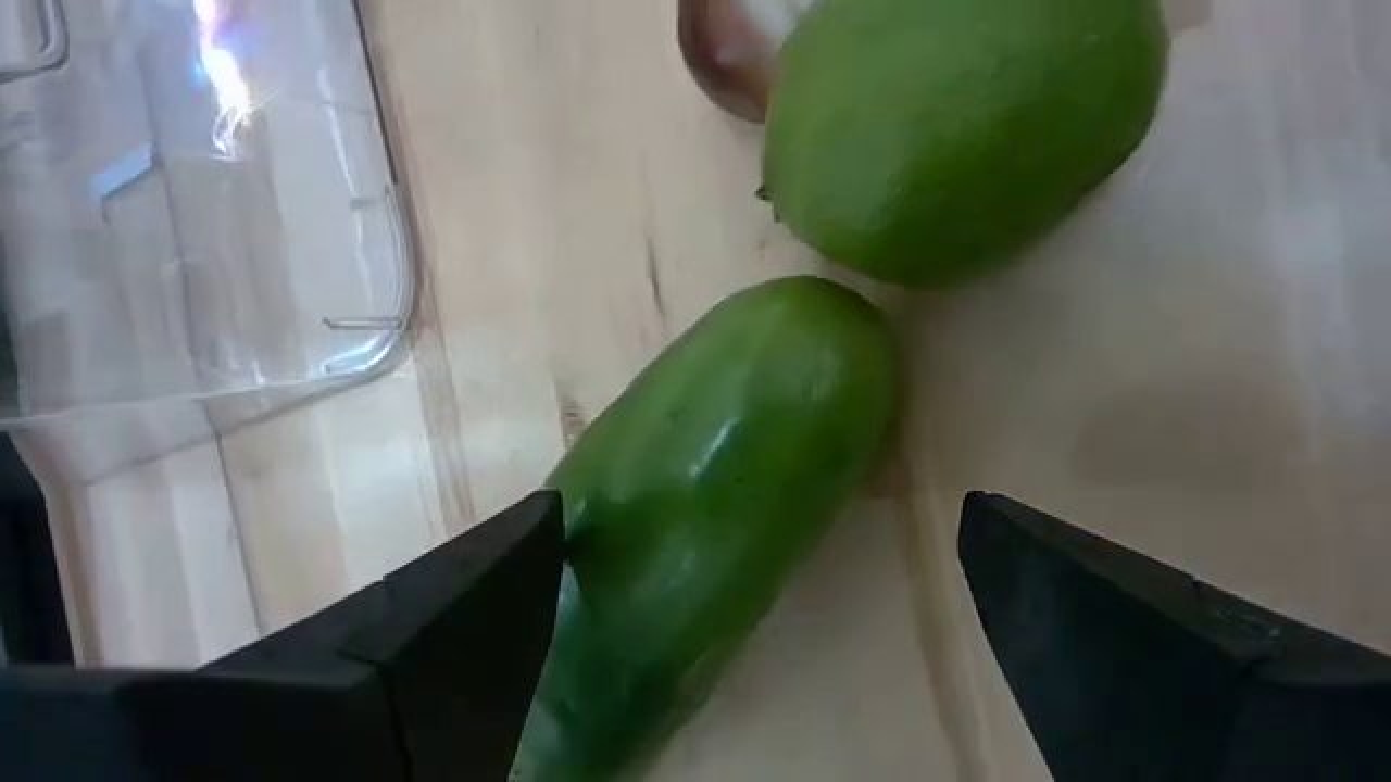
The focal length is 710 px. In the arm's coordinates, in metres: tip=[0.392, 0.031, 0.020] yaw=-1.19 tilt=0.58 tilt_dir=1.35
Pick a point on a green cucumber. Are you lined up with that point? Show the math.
Green cucumber: at (707, 511)
Where the gripper would land: (766, 519)
Error right in the picture ≈ -0.007 m
Error up in the picture ≈ 0.002 m
Picture right, in the arm's axes = (cos(yaw), sin(yaw)) = (cos(-1.19), sin(-1.19)) = (0.372, -0.928)
Picture up, in the arm's axes = (-sin(yaw), cos(yaw)) = (0.928, 0.372)
Move = error right · picture right + error up · picture up = -0.007 · (0.372, -0.928) + 0.002 · (0.928, 0.372) = (-0.001, 0.007) m
Goal = tip + move = (0.392, 0.031) + (-0.001, 0.007) = (0.391, 0.038) m
Length of the move = √((-0.001)² + 0.007²) = 0.007 m
Lined up (within 0.02 m)? 0.007 < 0.02, so yes
